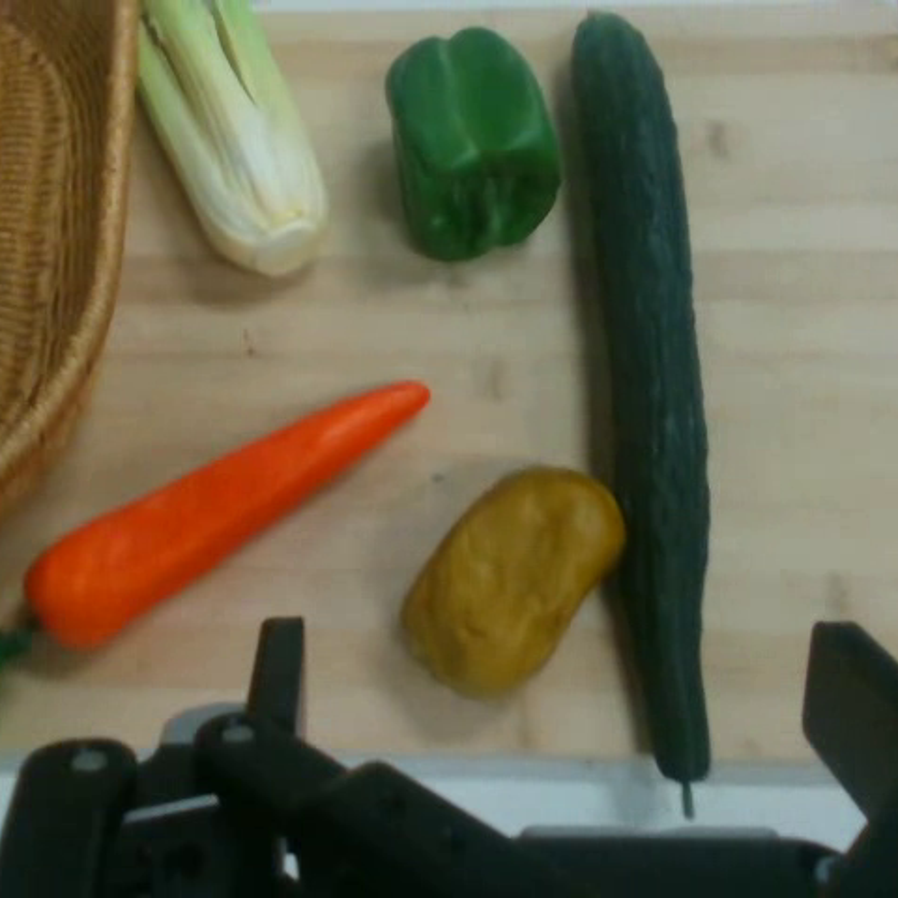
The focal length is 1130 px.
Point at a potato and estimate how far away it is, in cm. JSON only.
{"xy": [492, 603], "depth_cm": 38.4}
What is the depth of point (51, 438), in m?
0.413
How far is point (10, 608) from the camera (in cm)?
44.3
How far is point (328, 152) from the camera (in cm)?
51.9
